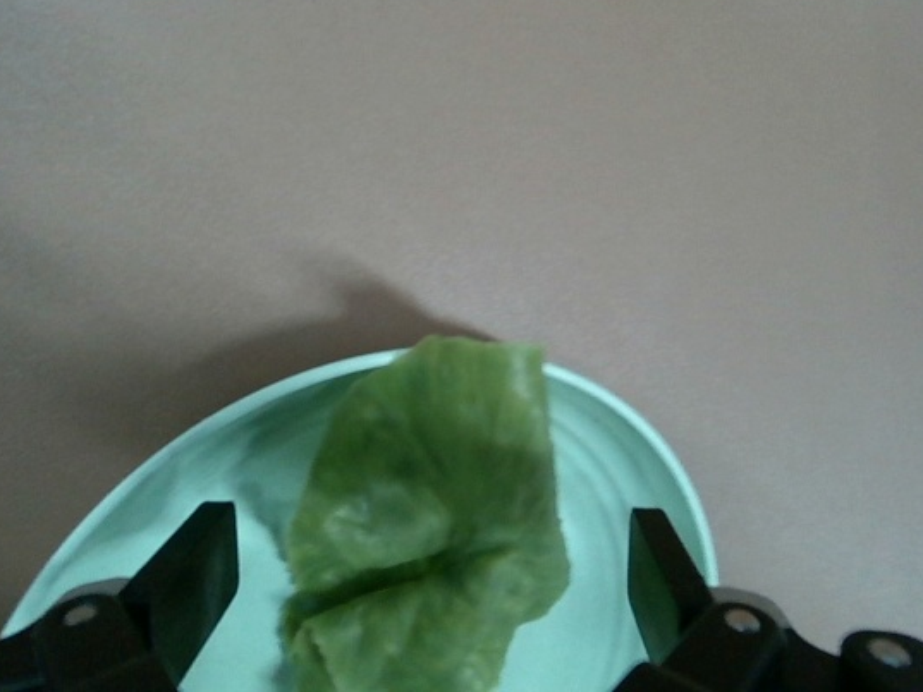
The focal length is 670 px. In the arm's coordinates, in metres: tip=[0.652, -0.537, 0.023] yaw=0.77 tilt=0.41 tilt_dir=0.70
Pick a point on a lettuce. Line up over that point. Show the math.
Lettuce: at (423, 545)
Where the gripper would land: (433, 537)
Gap right in the image ≈ -0.002 m
Gap up in the image ≈ -0.002 m
Image right, in the arm's axes = (cos(yaw), sin(yaw)) = (cos(0.77), sin(0.77)) = (0.718, 0.696)
Image up, in the arm's axes = (-sin(yaw), cos(yaw)) = (-0.696, 0.718)
Move = gap right * image right + gap up * image up = -0.002 * (0.718, 0.696) + (-0.002) * (-0.696, 0.718) = (0.000, -0.003) m
Target = tip + move = (0.652, -0.537) + (0.000, -0.003) = (0.652, -0.540) m
Length of the move = sqrt(0.000^2 + (-0.003)^2) = 0.003 m
Lined up before the move (within 0.02 m)? 0.003 < 0.02, so yes
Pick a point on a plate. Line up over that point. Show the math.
Plate: at (248, 455)
Where the gripper would land: (433, 537)
Gap right in the image ≈ -0.041 m
Gap up in the image ≈ 0.022 m
Image right, in the arm's axes = (cos(yaw), sin(yaw)) = (cos(0.77), sin(0.77)) = (0.718, 0.696)
Image up, in the arm's axes = (-sin(yaw), cos(yaw)) = (-0.696, 0.718)
Move = gap right * image right + gap up * image up = -0.041 * (0.718, 0.696) + 0.022 * (-0.696, 0.718) = (-0.045, -0.013) m
Target = tip + move = (0.652, -0.537) + (-0.045, -0.013) = (0.607, -0.550) m
Length of the move = sqrt((-0.045)^2 + (-0.013)^2) = 0.047 m
Lined up before the move (within 0.02 m)? 0.047 >= 0.02, so no
